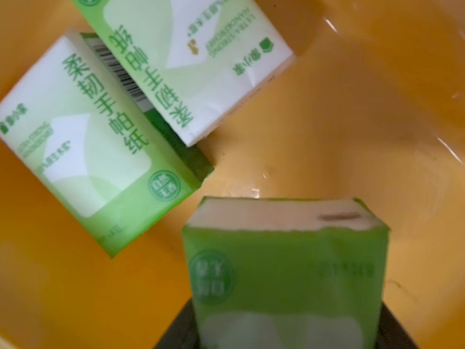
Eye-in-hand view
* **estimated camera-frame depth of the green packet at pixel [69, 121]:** 12.1 centimetres
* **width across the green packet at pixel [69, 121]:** 5.0 centimetres
